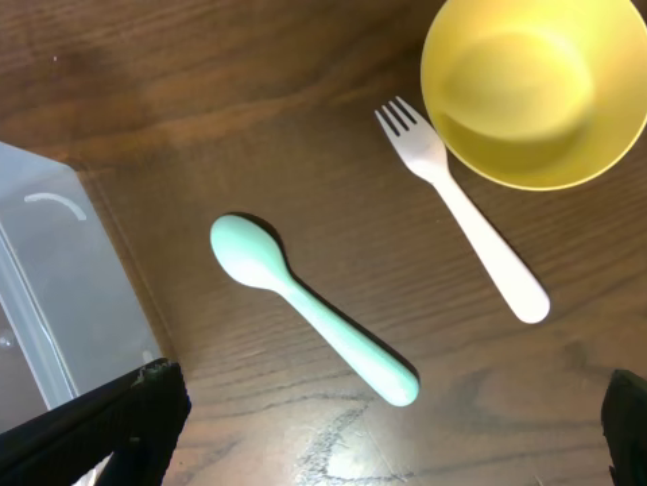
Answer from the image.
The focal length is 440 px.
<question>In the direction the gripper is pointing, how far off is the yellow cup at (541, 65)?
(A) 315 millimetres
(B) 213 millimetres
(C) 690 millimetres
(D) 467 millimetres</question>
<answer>(B)</answer>
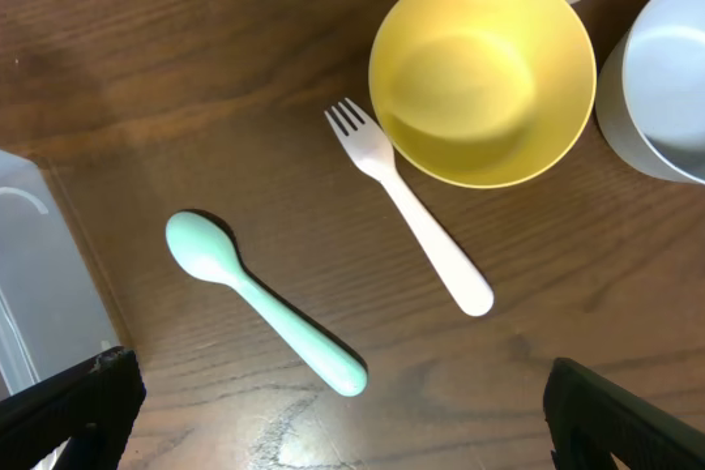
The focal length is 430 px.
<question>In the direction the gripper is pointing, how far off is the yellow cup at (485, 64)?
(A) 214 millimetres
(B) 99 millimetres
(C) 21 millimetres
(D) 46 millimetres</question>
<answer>(A)</answer>
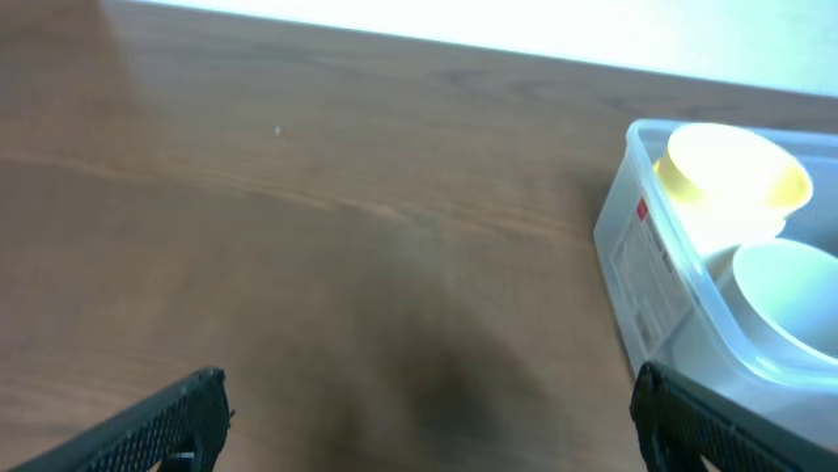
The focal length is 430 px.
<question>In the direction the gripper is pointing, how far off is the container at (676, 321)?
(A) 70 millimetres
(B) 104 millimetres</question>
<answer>(B)</answer>
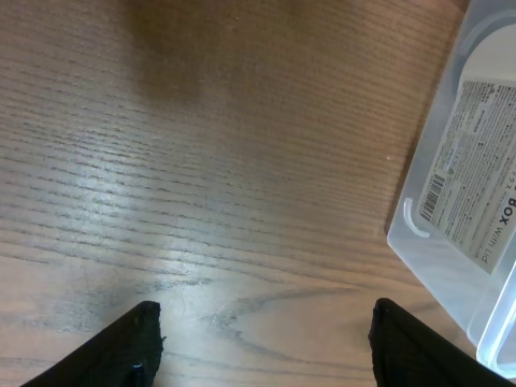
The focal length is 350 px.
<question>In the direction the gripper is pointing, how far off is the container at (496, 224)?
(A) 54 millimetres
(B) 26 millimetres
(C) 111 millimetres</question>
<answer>(A)</answer>
